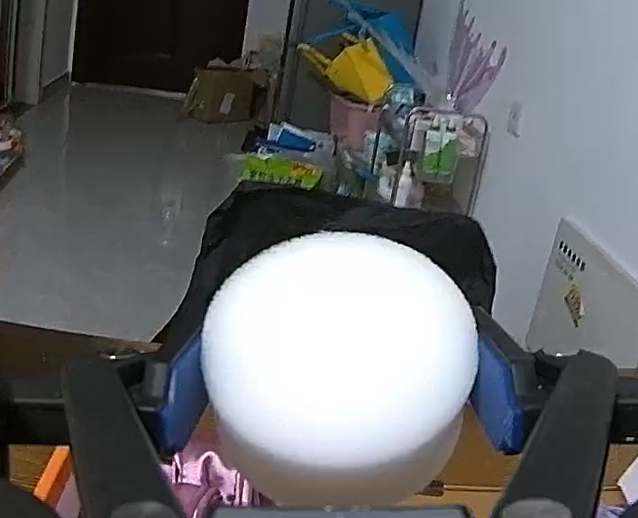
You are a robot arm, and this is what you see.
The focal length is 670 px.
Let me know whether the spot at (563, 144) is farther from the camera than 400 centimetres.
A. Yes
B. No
B
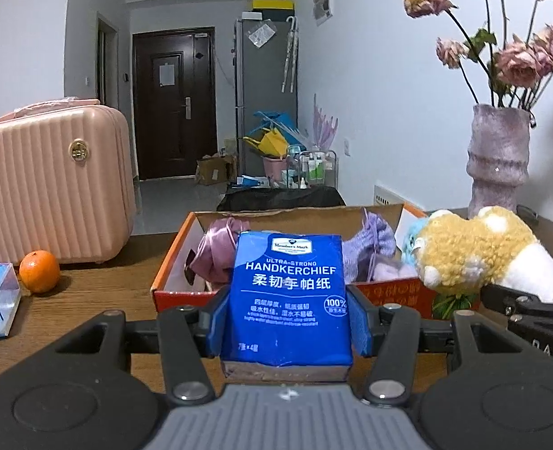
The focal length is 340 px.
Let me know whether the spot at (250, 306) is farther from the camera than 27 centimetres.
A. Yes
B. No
B
